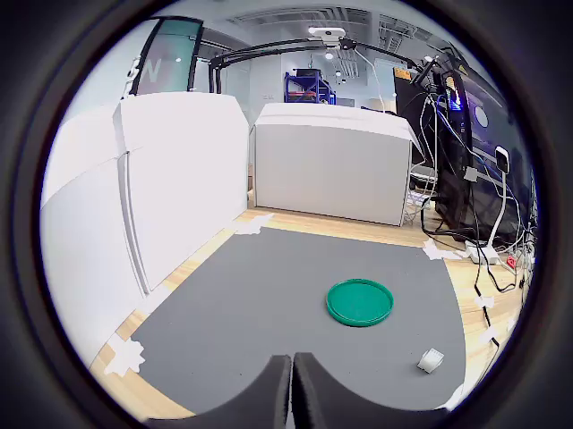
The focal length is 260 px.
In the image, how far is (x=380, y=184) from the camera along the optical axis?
1.597 feet

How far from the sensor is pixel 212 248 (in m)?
0.413

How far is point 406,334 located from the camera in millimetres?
225

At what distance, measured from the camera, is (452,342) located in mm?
184

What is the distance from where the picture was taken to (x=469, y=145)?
349mm

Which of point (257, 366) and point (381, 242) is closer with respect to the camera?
point (257, 366)

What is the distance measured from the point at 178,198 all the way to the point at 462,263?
0.501 metres

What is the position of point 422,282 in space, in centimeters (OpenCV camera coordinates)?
(19.7, 9.1, 31.4)

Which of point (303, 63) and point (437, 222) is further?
point (303, 63)

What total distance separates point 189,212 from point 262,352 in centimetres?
24.7

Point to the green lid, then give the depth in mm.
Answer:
(360, 303), 283 mm

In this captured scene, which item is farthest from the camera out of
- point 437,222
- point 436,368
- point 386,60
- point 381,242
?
point 386,60

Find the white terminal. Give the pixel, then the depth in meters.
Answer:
(431, 361), 0.157 meters

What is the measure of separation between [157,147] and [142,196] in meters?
0.067

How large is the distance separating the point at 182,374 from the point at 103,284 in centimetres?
13.4

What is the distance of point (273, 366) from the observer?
0.208ft

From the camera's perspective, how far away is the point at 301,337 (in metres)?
0.240

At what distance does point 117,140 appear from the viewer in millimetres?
195

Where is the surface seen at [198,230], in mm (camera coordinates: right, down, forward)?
(-151, 14, 401)
